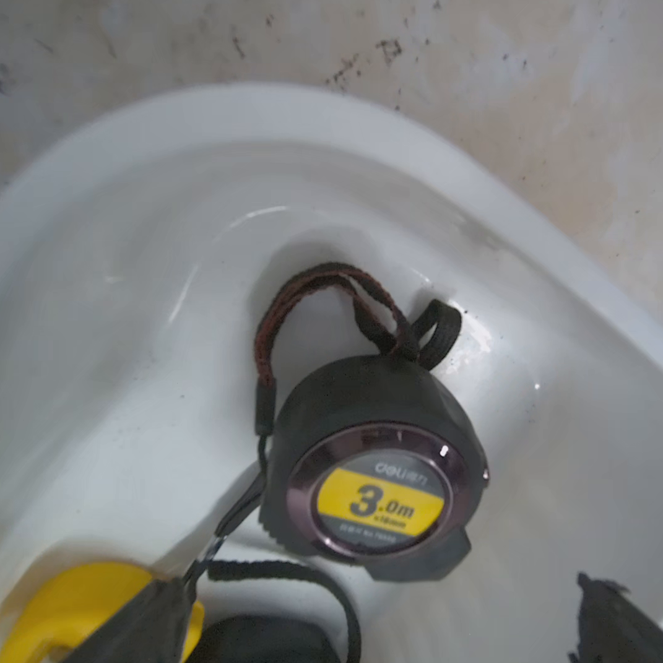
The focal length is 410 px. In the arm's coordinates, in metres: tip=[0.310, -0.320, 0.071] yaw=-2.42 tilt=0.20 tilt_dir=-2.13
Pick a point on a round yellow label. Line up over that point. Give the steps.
Round yellow label: at (372, 479)
Spot straight below the gripper: (353, 536)
Gap right in the picture ~ 0.005 m
Gap up in the picture ~ 0.018 m
Picture right, in the arm's axes = (cos(yaw), sin(yaw)) = (cos(-2.42), sin(-2.42)) = (-0.751, -0.661)
Picture up, in the arm's axes = (-sin(yaw), cos(yaw)) = (0.661, -0.751)
Move = gap right * picture right + gap up * picture up = 0.005 * (-0.751, -0.661) + 0.018 * (0.661, -0.751) = (0.008, -0.017) m
Goal = tip + move = (0.310, -0.320) + (0.008, -0.017) = (0.318, -0.337) m
Distance to move = sqrt(0.008**2 + (-0.017)**2) = 0.019 m
Lined up before moving (within 0.02 m)? 0.019 < 0.02, so yes
